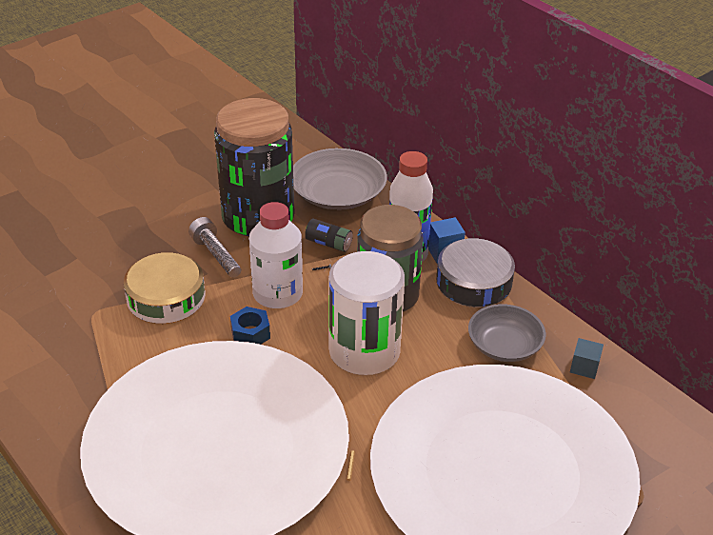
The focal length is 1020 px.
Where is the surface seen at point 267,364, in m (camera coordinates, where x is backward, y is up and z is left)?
(-1.032, -0.097, 0.089)

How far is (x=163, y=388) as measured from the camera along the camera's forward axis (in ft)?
3.32

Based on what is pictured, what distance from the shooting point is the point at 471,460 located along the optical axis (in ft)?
3.15

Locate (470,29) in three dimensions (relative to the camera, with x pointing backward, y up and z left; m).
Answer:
(-1.540, 0.356, -0.171)

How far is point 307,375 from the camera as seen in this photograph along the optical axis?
1.02 m

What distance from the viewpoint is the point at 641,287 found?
148.0 cm

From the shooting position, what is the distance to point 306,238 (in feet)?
3.93

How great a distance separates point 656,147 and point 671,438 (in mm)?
490

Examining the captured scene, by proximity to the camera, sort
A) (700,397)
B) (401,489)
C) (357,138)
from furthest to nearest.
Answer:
1. (357,138)
2. (700,397)
3. (401,489)

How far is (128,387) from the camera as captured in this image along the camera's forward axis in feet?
3.29

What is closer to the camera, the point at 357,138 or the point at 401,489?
the point at 401,489

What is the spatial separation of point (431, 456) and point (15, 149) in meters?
0.72

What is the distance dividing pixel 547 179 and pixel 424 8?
13.15 inches

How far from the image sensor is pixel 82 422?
996 mm

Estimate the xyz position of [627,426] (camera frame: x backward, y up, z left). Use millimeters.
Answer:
(-1003, -156, -266)

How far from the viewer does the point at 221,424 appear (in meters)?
0.99

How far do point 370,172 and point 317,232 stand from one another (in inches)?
5.82

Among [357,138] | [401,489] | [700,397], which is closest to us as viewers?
[401,489]

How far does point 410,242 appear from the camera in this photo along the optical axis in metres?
1.05

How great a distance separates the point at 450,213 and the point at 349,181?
508 millimetres

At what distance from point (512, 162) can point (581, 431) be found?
2.255 ft

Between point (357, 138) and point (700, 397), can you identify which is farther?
point (357, 138)
